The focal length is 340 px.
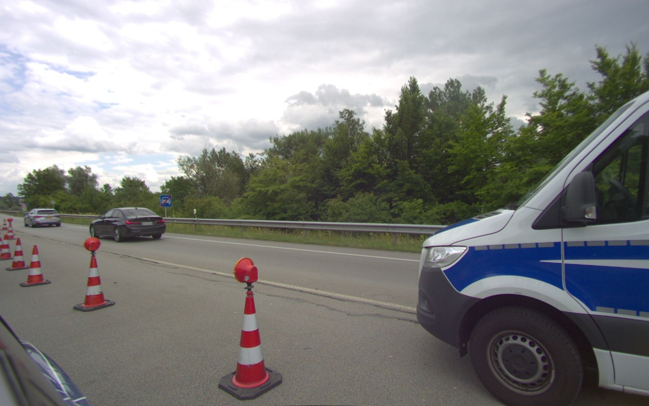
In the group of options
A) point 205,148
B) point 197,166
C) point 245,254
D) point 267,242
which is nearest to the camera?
point 245,254

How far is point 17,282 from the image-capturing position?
22.5 ft

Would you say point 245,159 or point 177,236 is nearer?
point 177,236

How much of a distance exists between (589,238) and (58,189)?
9503 centimetres

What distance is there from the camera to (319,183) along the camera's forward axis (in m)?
21.4

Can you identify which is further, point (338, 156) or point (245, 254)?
point (338, 156)

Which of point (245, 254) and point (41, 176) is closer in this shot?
point (245, 254)

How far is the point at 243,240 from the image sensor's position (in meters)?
14.6

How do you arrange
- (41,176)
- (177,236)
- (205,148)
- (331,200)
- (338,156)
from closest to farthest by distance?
(177,236) < (331,200) < (338,156) < (205,148) < (41,176)

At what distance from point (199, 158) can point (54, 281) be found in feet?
150

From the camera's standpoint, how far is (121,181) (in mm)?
62356

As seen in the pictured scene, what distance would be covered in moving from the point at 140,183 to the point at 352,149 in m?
56.0

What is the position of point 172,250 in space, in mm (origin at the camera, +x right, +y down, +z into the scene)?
(-5065, 1638, 11601)

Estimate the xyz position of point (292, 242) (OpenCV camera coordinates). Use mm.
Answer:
(-1038, 1561, 13251)

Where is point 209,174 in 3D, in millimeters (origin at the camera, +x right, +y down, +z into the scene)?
(-16369, -3948, 50213)

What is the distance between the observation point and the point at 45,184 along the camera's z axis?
7209 cm

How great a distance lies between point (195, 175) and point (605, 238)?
52.3 meters

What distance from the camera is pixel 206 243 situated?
45.2 ft

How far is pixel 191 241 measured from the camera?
48.2ft

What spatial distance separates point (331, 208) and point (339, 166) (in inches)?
183

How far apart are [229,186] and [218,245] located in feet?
129

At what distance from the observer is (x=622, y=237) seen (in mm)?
2041

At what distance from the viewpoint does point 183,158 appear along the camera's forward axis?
5180 cm
